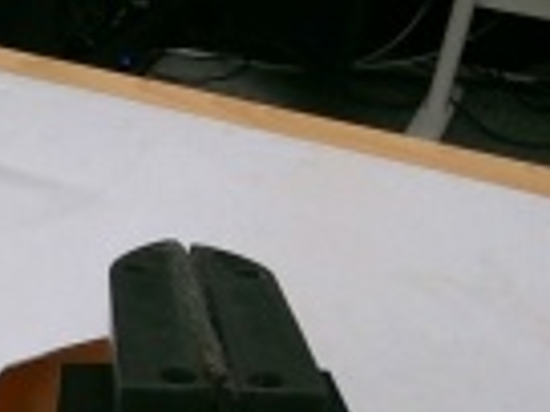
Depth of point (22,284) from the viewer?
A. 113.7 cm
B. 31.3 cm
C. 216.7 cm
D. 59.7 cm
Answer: B
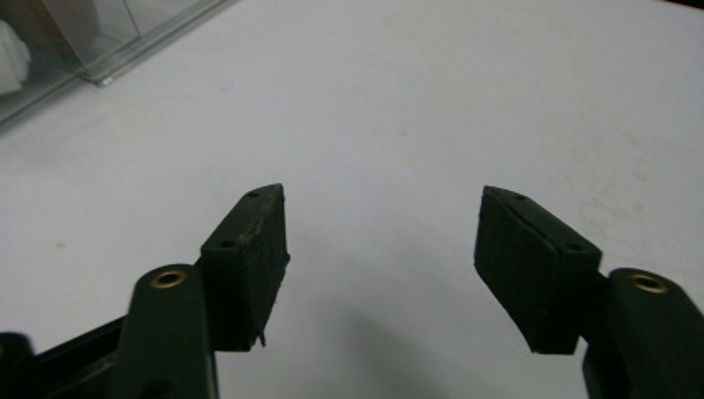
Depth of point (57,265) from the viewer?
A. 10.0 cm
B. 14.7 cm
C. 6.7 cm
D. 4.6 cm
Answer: B
